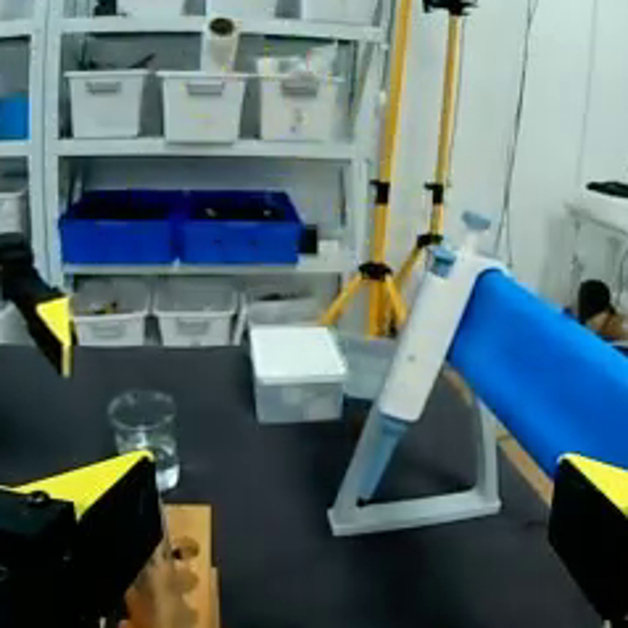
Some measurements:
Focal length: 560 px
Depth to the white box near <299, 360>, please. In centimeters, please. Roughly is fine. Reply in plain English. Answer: The distance between the camera and the white box near <299, 360> comes out to 65 cm.
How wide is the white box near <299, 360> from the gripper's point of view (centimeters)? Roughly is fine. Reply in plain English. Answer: The real width of the white box near <299, 360> is roughly 10 cm.
